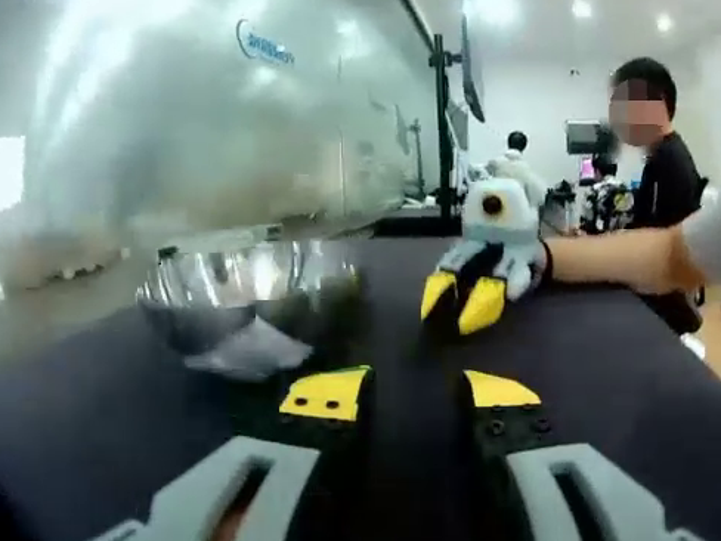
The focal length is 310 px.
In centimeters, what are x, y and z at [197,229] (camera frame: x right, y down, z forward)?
(-35.3, -7.7, 60.1)

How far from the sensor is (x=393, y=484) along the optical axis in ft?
0.446

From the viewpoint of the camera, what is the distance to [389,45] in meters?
1.498

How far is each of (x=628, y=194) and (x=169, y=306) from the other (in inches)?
101.65

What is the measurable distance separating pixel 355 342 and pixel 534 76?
4021 mm

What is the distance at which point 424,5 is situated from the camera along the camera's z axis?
72.54 inches

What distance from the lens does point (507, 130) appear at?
3194 millimetres

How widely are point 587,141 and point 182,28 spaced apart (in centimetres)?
335.3

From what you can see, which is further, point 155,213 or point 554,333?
point 155,213

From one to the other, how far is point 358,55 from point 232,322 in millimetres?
1399

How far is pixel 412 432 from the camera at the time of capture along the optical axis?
174 mm

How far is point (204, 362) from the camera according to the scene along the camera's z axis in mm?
185

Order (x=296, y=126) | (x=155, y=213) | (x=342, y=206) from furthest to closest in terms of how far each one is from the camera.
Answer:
(x=342, y=206), (x=296, y=126), (x=155, y=213)

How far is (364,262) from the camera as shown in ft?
2.004

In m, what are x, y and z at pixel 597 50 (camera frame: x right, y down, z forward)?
(2.588, -2.444, 2.068)

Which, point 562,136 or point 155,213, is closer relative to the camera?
point 155,213

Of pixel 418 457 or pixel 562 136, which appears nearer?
pixel 418 457

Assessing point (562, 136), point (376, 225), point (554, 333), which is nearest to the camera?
point (554, 333)

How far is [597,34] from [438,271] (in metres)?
3.564

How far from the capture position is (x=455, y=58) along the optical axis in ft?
2.935

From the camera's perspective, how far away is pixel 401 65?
1.733 meters

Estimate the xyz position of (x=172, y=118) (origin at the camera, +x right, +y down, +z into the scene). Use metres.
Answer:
(-0.381, -0.276, 0.475)

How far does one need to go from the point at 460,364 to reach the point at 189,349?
0.668 feet
